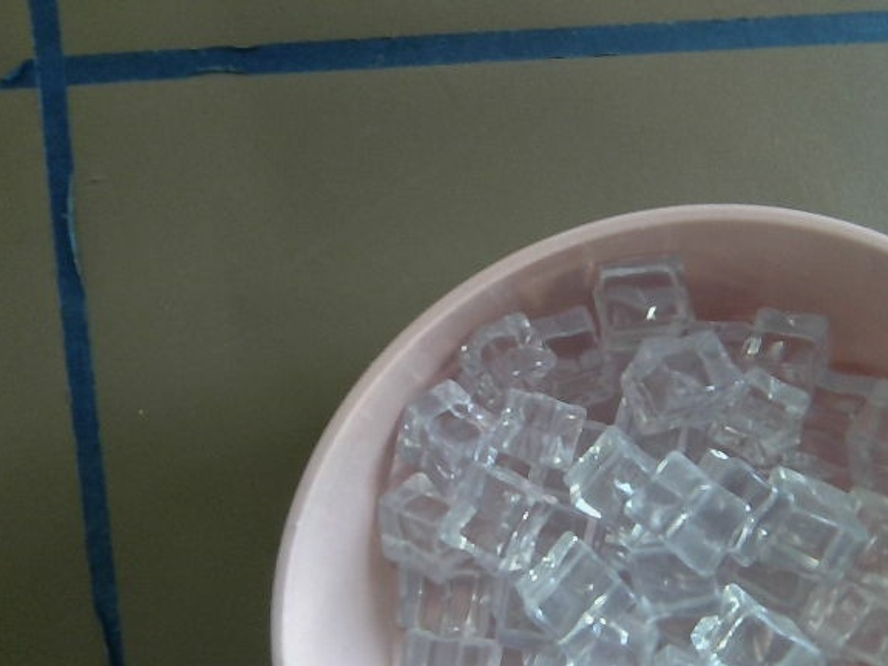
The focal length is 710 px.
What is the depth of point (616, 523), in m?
0.20
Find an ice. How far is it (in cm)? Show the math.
Position in the image: (640, 297)
Edge pixels: (597, 311), (686, 292)
Size in the image = √((686 - 597)² + (311 - 292)²) = 91 px
True size ≈ 2.4 cm
Distance = focal length × true size / size in the image = 710 × 2.4 / 91 = 18.7 cm
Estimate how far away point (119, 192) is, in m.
0.25
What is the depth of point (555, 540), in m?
0.20
